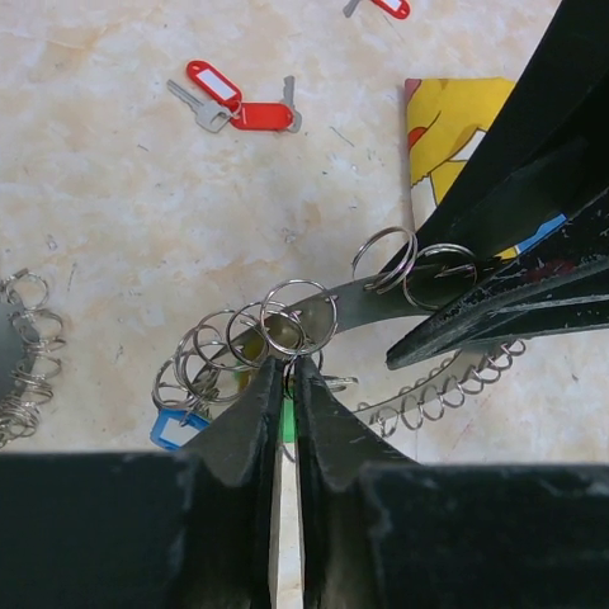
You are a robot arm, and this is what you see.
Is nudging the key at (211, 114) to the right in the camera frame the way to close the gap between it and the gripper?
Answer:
yes
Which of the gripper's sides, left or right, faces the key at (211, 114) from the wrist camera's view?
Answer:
left
